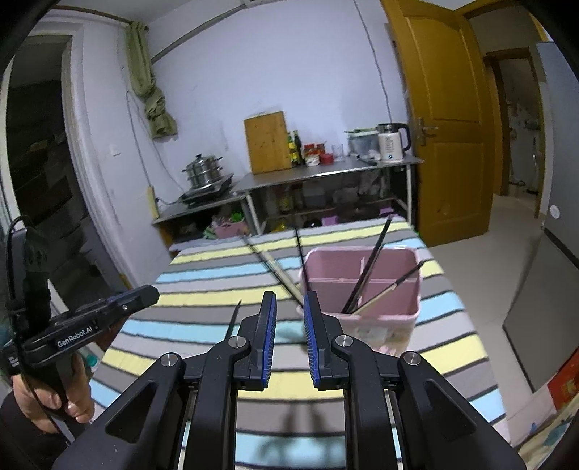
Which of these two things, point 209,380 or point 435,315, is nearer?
point 209,380

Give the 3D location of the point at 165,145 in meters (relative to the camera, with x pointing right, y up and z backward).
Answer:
(-1.038, 0.818, -1.563)

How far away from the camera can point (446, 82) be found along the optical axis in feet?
2.926

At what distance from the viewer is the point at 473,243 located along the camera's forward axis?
138.2 cm

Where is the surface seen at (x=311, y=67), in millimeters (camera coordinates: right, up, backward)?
(171, 1272, -1249)

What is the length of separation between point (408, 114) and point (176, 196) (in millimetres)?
2006

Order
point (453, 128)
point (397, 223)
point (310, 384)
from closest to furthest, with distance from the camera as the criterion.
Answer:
point (310, 384), point (397, 223), point (453, 128)

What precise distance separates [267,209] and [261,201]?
103 mm

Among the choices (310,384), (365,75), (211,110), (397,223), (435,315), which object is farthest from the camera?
(211,110)

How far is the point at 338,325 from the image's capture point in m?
0.092

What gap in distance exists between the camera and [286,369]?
0.294 meters

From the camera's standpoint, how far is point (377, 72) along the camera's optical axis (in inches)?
47.52

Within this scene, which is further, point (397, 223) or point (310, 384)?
point (397, 223)

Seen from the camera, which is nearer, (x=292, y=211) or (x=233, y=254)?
(x=233, y=254)

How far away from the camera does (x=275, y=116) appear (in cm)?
141.6

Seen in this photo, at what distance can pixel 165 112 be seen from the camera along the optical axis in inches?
55.00

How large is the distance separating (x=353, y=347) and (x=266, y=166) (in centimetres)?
163.5

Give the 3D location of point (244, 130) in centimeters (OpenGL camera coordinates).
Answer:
(-32.7, 84.6, -151.8)

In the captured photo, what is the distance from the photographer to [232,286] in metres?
0.509

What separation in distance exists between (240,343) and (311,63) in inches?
70.15

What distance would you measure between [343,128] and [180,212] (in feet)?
4.271

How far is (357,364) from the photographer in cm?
6.5

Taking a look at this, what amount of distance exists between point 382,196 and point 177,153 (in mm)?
1689
